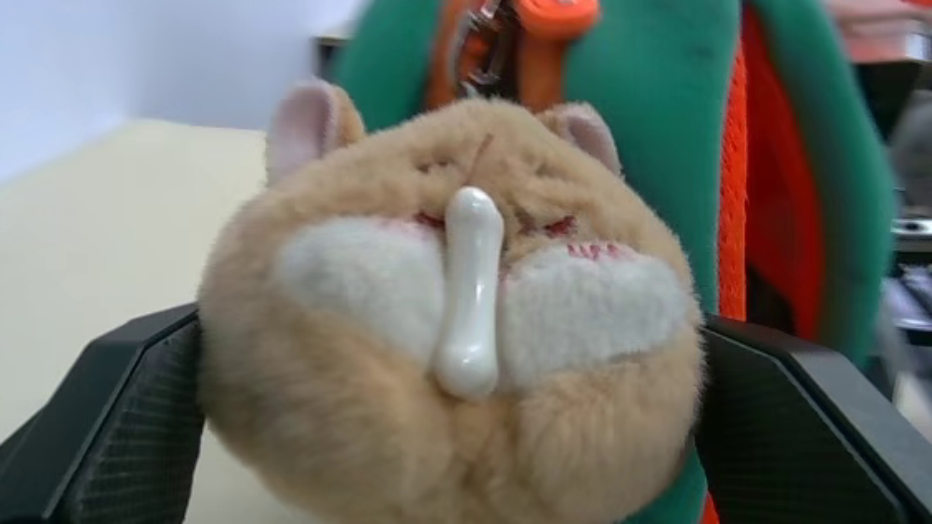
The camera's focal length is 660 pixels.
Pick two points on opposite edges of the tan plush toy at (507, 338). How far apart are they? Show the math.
Physical span ≈ 6.6 cm
Edges: (199, 312), (700, 355)
Span in the image = √((700 - 199)² + (355 - 312)²) = 503 px
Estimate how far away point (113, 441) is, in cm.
6.5
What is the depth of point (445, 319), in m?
0.08
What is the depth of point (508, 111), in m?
0.09
